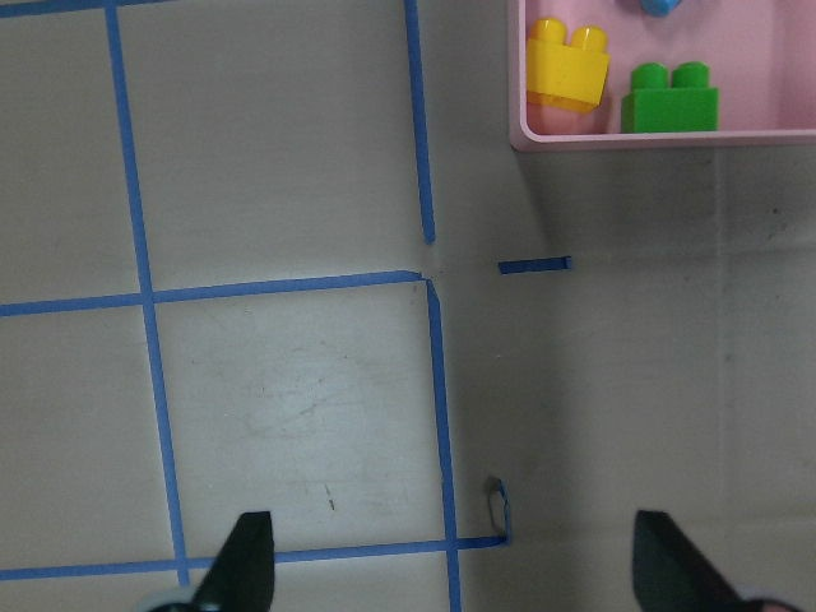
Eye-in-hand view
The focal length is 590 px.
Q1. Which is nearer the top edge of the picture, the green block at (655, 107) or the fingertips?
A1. The green block at (655, 107).

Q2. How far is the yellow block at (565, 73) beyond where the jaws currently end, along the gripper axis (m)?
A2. 0.310 m.

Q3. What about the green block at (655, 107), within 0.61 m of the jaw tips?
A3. Yes.

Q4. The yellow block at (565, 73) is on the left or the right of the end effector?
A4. Right.

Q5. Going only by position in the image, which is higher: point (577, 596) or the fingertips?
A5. The fingertips.

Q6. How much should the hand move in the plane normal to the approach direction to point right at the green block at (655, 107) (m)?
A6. Right by 0.170 m and up by 0.175 m.

